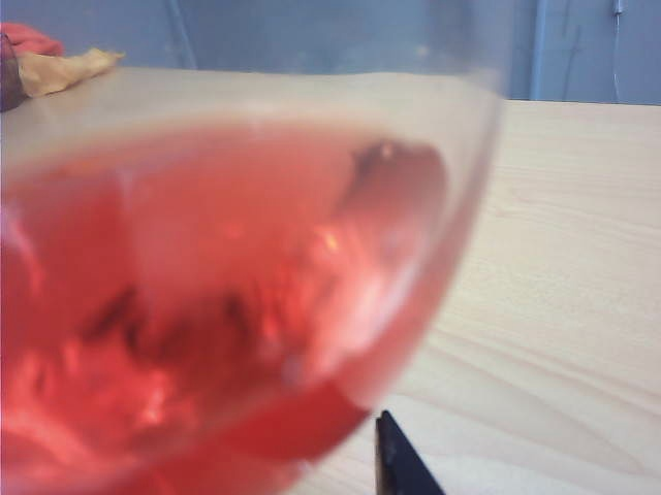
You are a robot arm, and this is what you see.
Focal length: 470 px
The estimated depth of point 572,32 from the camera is one hundred thirty-four centimetres.
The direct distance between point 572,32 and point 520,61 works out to sixteen centimetres.
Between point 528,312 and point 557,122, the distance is twenty-five centimetres.
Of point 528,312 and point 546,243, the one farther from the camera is point 546,243.
